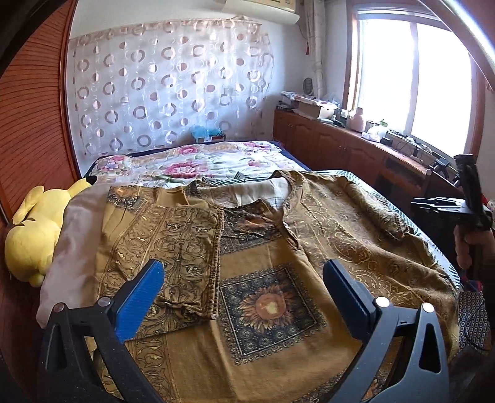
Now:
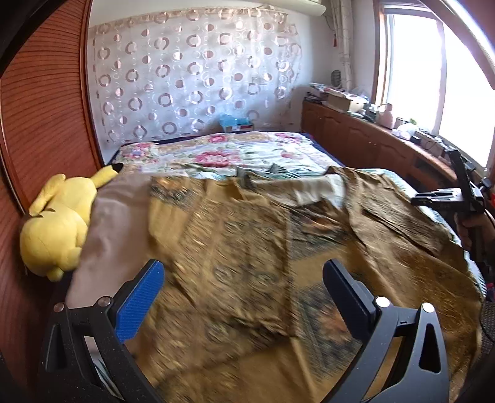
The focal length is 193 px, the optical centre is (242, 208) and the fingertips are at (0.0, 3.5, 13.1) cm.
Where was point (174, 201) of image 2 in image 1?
[125, 206]
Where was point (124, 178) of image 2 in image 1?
[90, 188]
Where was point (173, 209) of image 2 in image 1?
[124, 212]
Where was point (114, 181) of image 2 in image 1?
[83, 191]
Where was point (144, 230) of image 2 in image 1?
[99, 230]
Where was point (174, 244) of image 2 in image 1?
[119, 239]
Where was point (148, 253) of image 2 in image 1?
[99, 247]
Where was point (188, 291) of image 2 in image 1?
[126, 275]
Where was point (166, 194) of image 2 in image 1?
[120, 200]
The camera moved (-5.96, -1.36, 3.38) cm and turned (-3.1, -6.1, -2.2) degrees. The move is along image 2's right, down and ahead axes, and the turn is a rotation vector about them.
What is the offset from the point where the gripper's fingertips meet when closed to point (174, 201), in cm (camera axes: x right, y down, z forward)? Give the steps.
In image 1: (125, 206)
Lens distortion: too large to triangulate
Estimated depth ≈ 22.7 cm
Right of the camera ≈ -8.5 cm
Down from the camera ≈ -0.9 cm
From the fingertips = (right, down, depth) - fingertips = (-8.5, -0.9, 22.7) - (0.0, 3.5, 13.1) = (-8.5, -4.4, 9.6) cm
Between the fingers? no
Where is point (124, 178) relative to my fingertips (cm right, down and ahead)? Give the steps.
In image 1: (90, 188)
Lens distortion: too large to triangulate
Estimated depth ≈ 26.1 cm
Right of the camera ≈ -18.8 cm
Down from the camera ≈ -4.9 cm
From the fingertips = (right, down, depth) - fingertips = (-18.8, -4.9, 26.1) - (0.0, 3.5, 13.1) = (-18.8, -8.4, 13.0) cm
Between the fingers? no
